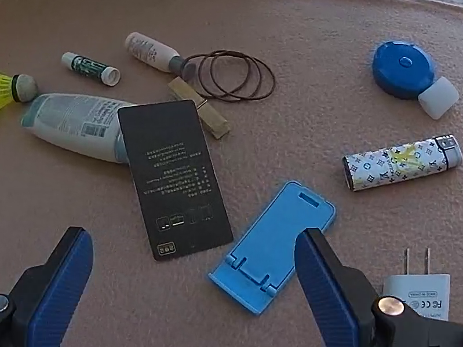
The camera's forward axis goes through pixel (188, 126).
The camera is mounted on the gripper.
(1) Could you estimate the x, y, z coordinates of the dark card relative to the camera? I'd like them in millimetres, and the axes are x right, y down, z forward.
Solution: -4, 46, 210
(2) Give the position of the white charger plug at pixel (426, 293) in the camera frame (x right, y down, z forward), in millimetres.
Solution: 116, 76, 137
